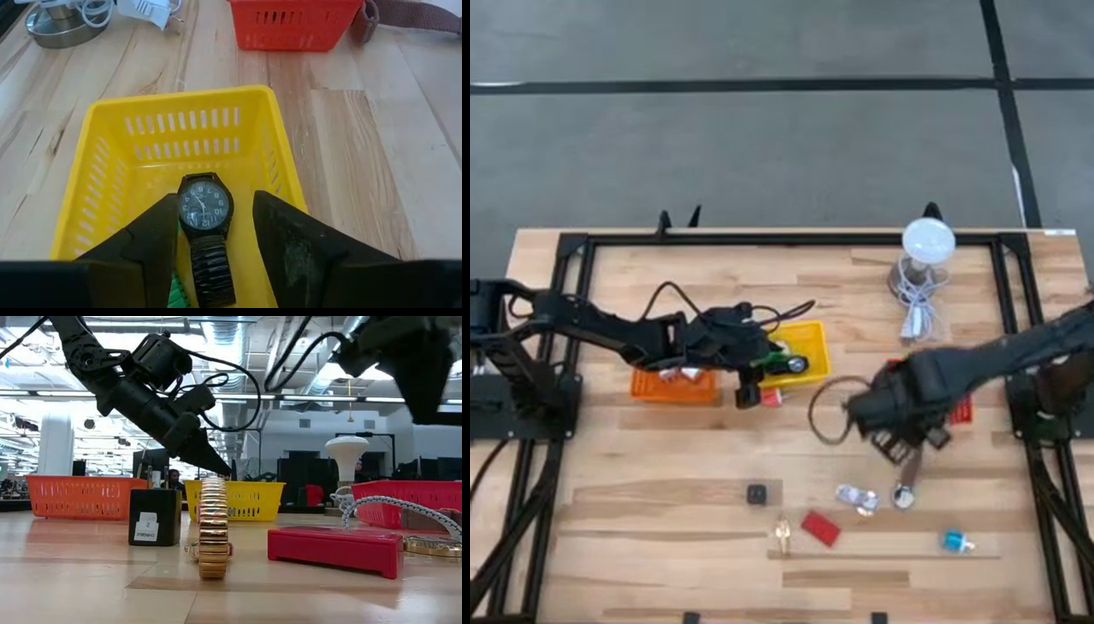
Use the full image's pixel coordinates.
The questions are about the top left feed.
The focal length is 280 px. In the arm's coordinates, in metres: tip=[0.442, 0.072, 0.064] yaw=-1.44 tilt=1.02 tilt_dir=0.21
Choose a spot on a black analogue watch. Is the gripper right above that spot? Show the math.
Black analogue watch: pixel (206, 208)
Where the gripper would land: (224, 248)
Error right in the picture ≈ -0.009 m
Error up in the picture ≈ 0.024 m
Picture right, in the arm's axes = (cos(yaw), sin(yaw)) = (cos(-1.44), sin(-1.44)) = (0.130, -0.991)
Picture up, in the arm's axes = (-sin(yaw), cos(yaw)) = (0.991, 0.130)
Move = error right × picture right + error up × picture up = -0.009 × (0.130, -0.991) + 0.024 × (0.991, 0.130) = (0.023, 0.012) m
Goal = tip + move = (0.442, 0.072) + (0.023, 0.012) = (0.465, 0.084) m
Distance to move = √(0.023² + 0.012²) = 0.026 m
Lined up (within 0.02 m)? 0.026 ≥ 0.02, so no
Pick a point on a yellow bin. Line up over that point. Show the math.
Yellow bin: pixel (113, 136)
Where the gripper would land: (224, 248)
Error right in the picture ≈ -0.068 m
Error up in the picture ≈ 0.072 m
Picture right, in the arm's axes = (cos(yaw), sin(yaw)) = (cos(-1.44), sin(-1.44)) = (0.130, -0.991)
Picture up, in the arm's axes = (-sin(yaw), cos(yaw)) = (0.991, 0.130)
Move = error right × picture right + error up × picture up = -0.068 × (0.130, -0.991) + 0.072 × (0.991, 0.130) = (0.063, 0.077) m
Goal = tip + move = (0.442, 0.072) + (0.063, 0.077) = (0.505, 0.149) m
Distance to move = √(0.063² + 0.077²) = 0.099 m
Lined up before moving (within 0.02 m)? 0.099 ≥ 0.02, so no
